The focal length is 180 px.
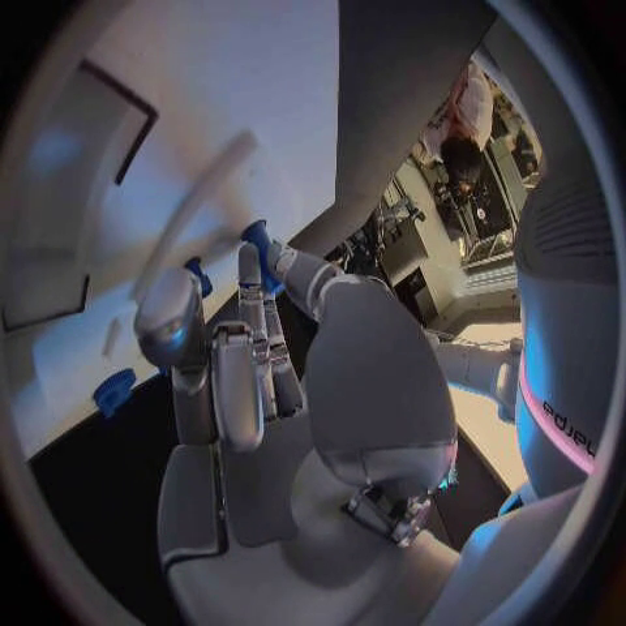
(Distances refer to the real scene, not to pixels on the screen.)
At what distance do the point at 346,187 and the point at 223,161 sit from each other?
18.5 cm

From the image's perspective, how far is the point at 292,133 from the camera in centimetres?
7.7

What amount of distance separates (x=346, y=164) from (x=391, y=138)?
66 millimetres

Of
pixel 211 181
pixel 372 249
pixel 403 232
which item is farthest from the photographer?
pixel 403 232

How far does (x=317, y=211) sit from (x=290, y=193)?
86 mm

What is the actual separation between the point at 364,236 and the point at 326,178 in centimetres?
66.2

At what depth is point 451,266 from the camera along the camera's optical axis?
2675 millimetres

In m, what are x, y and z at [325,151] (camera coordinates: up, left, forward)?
(0.096, -0.012, 0.111)

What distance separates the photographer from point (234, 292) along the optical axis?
24.7 cm

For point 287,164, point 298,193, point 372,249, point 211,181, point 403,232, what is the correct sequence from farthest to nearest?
1. point 403,232
2. point 372,249
3. point 298,193
4. point 287,164
5. point 211,181

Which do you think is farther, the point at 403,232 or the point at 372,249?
the point at 403,232

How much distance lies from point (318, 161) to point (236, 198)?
0.069 metres

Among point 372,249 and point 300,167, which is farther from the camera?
point 372,249

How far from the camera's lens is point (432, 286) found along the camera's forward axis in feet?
9.374

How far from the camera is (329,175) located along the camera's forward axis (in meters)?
0.146

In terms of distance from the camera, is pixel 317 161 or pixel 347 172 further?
pixel 347 172

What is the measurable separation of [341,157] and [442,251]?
365.8cm

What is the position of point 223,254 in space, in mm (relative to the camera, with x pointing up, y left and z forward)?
(37, 67, 126)

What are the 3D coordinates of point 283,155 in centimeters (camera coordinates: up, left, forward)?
(7.4, 1.5, 8.8)

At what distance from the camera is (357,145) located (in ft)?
0.432

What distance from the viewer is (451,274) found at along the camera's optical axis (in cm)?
270.0

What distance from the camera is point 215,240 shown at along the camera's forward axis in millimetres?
103

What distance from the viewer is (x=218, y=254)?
120mm
